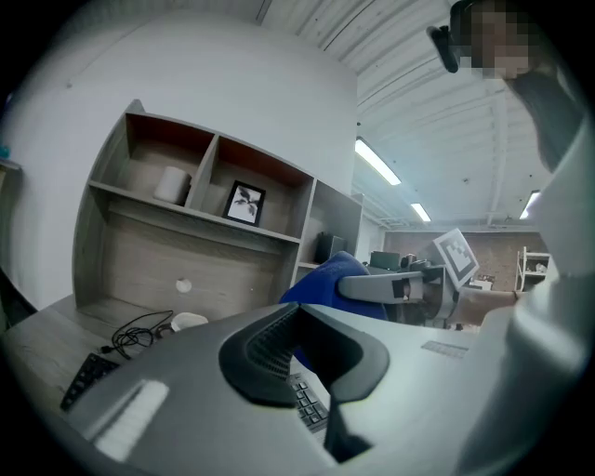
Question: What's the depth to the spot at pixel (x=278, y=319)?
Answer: 0.08m

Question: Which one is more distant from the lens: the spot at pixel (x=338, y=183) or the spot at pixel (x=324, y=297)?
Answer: the spot at pixel (x=338, y=183)

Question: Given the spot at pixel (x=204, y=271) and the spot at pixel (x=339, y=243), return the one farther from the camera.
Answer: the spot at pixel (x=339, y=243)

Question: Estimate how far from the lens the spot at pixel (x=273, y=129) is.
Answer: 0.52m

